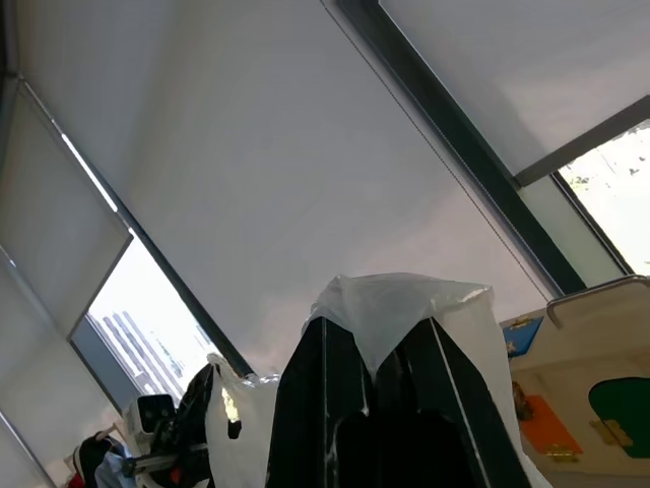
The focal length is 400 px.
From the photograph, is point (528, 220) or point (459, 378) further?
point (528, 220)

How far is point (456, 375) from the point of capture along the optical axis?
66 millimetres

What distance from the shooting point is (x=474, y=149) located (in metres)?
0.825

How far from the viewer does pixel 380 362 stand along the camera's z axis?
7.1 centimetres

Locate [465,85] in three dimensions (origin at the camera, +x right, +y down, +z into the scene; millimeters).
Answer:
(296, -318, 798)

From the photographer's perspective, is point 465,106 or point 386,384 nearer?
point 386,384

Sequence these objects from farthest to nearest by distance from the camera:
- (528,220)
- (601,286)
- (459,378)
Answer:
(528,220) → (601,286) → (459,378)

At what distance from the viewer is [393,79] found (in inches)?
33.54

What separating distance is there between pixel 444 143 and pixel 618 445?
621 mm

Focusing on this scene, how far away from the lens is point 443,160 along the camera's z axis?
0.857 m

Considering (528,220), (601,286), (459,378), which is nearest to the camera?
(459,378)

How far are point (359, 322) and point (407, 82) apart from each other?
86.1 centimetres

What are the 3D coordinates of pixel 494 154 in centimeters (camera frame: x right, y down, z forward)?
(36.1, -18.5, 81.9)

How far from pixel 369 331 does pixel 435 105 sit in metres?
0.849

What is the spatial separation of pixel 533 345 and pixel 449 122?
1.793ft

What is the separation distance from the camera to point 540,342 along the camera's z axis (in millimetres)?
419

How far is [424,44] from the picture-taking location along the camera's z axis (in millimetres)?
807

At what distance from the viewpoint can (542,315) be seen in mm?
451

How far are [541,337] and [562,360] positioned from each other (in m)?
0.038

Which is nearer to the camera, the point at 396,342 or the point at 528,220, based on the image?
the point at 396,342

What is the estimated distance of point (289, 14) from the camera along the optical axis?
0.893 m

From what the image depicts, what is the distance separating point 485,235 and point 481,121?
23.7cm

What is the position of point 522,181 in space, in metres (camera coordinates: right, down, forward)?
(0.414, -0.126, 0.805)
